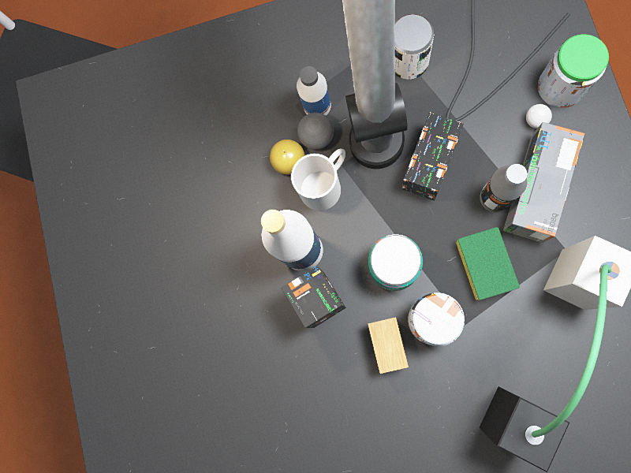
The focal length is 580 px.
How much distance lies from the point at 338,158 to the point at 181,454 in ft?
1.960

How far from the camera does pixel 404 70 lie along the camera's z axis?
1.048 m

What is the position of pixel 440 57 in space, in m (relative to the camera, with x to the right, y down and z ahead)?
(0.235, -0.338, 1.086)

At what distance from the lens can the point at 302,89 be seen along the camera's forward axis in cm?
98.9

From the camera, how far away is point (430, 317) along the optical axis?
0.911 m

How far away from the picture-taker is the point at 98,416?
1052 millimetres

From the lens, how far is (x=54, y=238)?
3.658ft

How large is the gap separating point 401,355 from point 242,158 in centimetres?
46.8

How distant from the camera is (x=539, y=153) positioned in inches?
37.97

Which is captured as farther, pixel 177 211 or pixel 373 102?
pixel 177 211

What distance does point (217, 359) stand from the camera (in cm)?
104.4

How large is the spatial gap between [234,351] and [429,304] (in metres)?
0.365

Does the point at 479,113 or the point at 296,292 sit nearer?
the point at 296,292

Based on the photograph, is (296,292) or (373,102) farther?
(296,292)

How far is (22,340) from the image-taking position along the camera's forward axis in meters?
2.029

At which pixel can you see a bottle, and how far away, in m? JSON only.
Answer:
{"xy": [291, 240], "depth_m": 0.832}

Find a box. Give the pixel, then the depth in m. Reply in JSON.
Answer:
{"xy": [545, 182], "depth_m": 0.956}

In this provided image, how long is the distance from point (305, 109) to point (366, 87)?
28.9cm

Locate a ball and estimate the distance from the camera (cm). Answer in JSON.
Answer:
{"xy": [538, 115], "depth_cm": 100.7}

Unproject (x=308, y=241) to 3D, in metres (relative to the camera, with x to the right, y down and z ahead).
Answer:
(-0.011, 0.008, 0.865)
